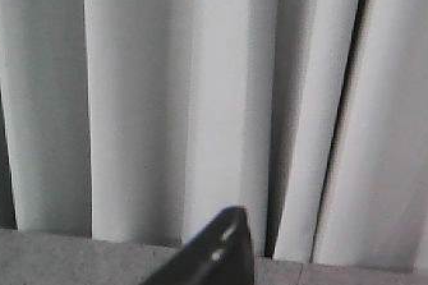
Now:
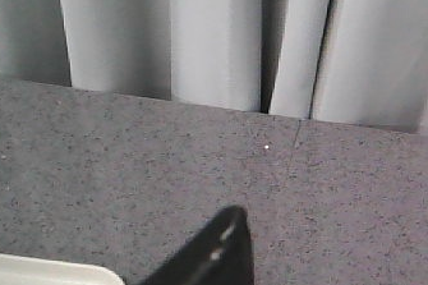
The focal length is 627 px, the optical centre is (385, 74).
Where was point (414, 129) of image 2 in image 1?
[409, 270]
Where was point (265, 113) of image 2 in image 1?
[269, 258]
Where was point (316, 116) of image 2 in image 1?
[317, 260]
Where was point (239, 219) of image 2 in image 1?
on the gripper
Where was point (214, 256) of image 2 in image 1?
on the gripper
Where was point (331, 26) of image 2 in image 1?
[331, 173]
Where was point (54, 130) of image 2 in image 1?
[75, 280]
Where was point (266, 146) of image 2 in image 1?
out of view
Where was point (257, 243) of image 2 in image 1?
out of view
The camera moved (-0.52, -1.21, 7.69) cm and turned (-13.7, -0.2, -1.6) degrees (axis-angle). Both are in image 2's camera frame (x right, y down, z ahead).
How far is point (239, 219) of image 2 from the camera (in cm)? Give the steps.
In image 1: it moves with the camera, so can't triangulate
Depth ≈ 10.6 cm
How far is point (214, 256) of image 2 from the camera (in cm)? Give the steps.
In image 1: it moves with the camera, so can't triangulate
Depth ≈ 9.2 cm
